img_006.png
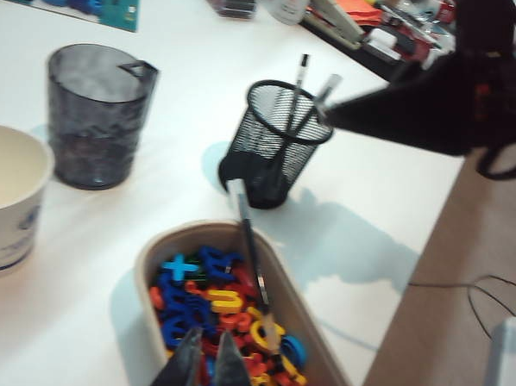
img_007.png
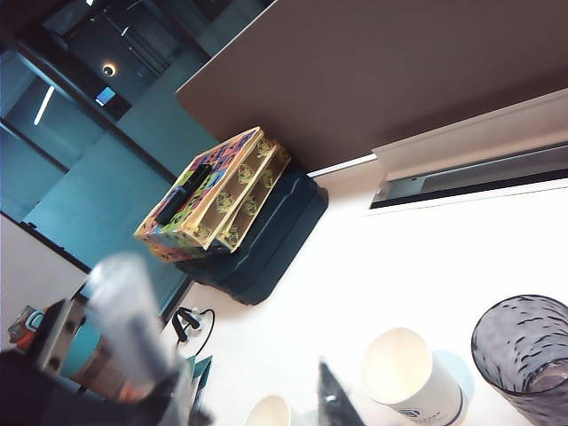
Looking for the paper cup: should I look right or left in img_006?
left
